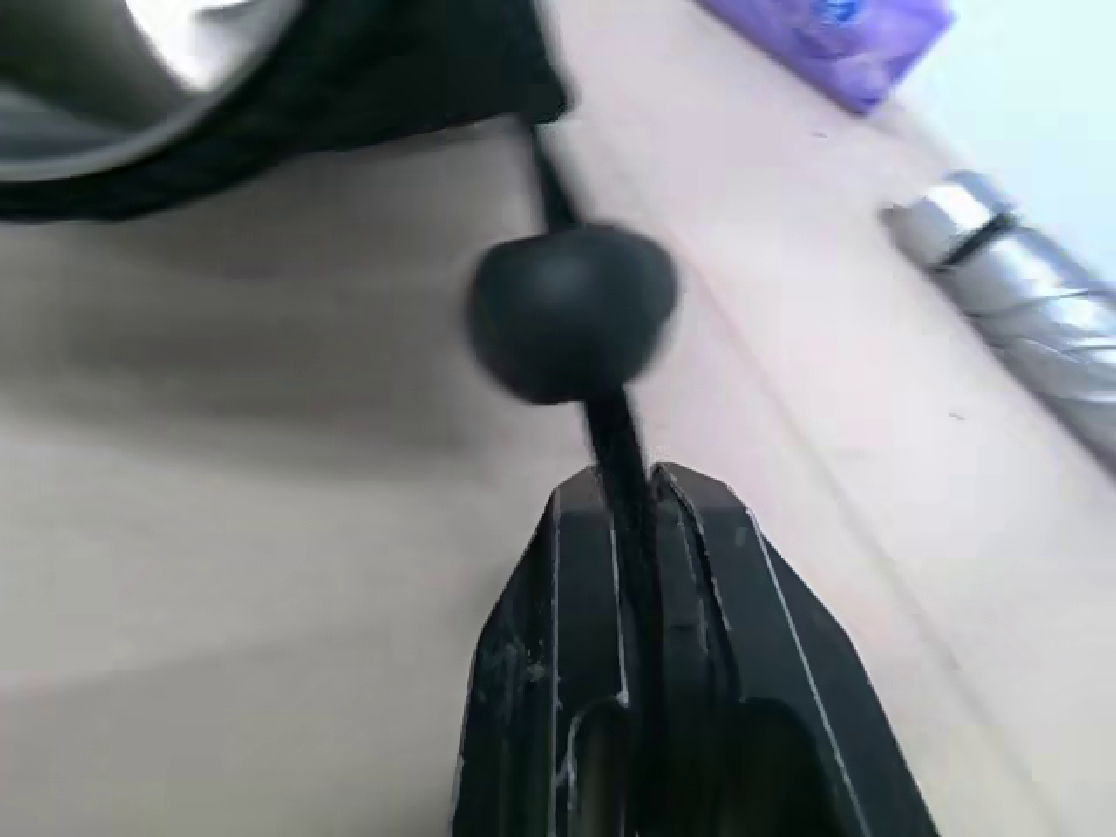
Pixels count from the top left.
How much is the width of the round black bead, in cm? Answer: 2.5 centimetres
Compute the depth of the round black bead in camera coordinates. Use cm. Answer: 7.5 centimetres
